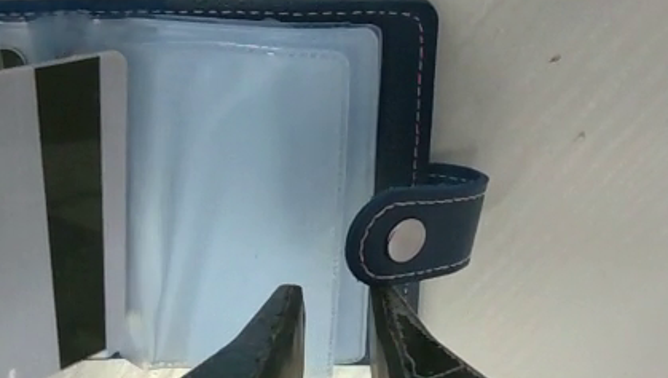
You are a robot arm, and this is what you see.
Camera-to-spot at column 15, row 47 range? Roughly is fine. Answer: approx. 0.15 meters
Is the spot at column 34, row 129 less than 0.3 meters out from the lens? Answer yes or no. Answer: yes
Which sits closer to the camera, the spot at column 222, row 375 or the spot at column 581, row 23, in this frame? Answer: the spot at column 222, row 375
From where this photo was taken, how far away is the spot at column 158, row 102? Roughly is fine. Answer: approx. 0.16 meters
